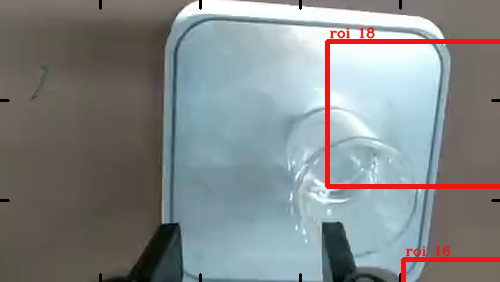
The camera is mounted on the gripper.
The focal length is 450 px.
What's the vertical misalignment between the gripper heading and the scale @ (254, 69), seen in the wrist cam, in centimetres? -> up by 5.3
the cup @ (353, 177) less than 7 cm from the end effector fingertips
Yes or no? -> no
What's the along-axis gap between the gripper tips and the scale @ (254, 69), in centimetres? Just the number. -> 7.4
